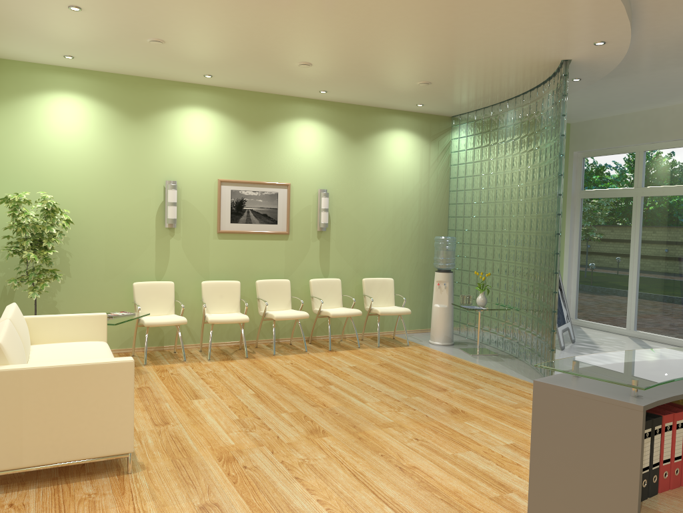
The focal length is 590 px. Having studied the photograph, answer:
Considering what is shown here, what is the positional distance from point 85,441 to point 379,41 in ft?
13.6

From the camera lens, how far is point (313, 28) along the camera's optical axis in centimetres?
520

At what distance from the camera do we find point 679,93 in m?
7.86

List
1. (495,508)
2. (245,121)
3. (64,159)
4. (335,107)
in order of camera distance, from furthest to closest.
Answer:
1. (335,107)
2. (245,121)
3. (64,159)
4. (495,508)

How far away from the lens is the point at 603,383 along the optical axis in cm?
220

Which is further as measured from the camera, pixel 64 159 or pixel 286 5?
pixel 64 159

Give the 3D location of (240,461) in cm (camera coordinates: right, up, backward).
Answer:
(-69, -140, -404)

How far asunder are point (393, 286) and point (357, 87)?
9.41ft

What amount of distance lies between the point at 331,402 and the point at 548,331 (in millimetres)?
2501

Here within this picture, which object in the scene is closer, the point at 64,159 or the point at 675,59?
the point at 675,59

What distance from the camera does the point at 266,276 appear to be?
26.2 ft

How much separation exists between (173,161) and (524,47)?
4.29m

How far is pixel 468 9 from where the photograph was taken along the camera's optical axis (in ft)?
15.3

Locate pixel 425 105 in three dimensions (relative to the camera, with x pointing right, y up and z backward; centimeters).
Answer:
(120, 214, -840)

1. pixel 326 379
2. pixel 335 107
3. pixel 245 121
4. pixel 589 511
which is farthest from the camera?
pixel 335 107

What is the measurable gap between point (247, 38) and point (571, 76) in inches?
142

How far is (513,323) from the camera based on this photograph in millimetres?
7638

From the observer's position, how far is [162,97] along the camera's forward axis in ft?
23.8

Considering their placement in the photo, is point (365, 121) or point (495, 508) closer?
point (495, 508)

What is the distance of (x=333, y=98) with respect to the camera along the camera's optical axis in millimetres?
8084

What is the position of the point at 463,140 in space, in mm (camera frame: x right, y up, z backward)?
(1836, 1745, -8920)

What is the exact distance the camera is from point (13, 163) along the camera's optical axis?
21.7 feet

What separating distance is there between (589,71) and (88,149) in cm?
572
